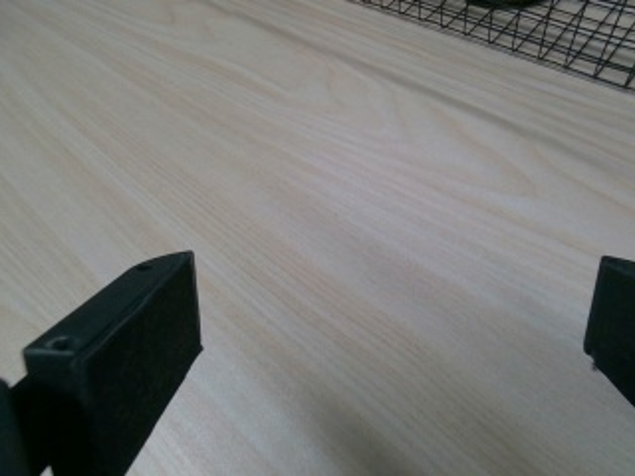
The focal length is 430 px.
From the camera's point of view, which is nearer: point <118, 98> or point <534, 427>?
=> point <534, 427>
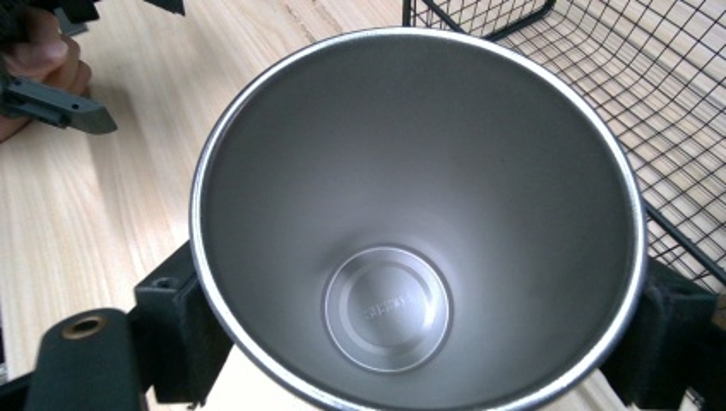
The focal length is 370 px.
From the camera's point of view, which is nearer: the cup at <410, 213> or point <641, 122>?
=> the cup at <410, 213>
